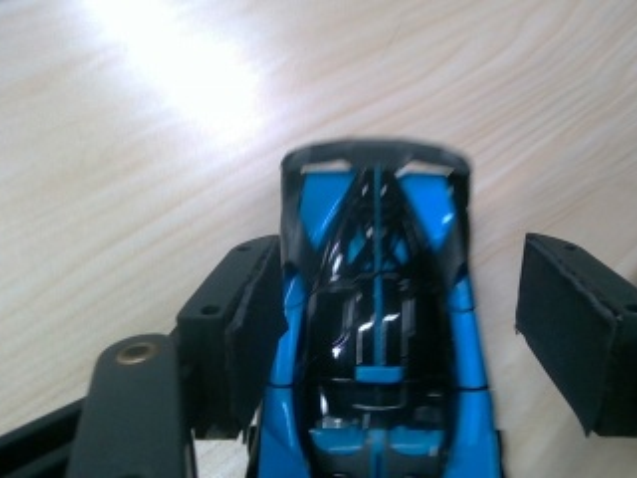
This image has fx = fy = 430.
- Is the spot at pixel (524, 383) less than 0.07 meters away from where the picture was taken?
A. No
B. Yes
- A. No
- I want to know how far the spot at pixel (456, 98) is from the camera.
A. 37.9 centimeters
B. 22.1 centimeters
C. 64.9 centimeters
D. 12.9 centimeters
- B. 22.1 centimeters
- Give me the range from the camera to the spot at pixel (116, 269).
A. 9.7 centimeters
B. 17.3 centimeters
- B. 17.3 centimeters
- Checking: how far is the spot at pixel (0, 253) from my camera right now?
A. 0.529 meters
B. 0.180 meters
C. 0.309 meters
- B. 0.180 meters
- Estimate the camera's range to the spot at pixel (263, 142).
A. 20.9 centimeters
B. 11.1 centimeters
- A. 20.9 centimeters
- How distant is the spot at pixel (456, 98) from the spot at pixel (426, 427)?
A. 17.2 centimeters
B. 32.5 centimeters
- A. 17.2 centimeters
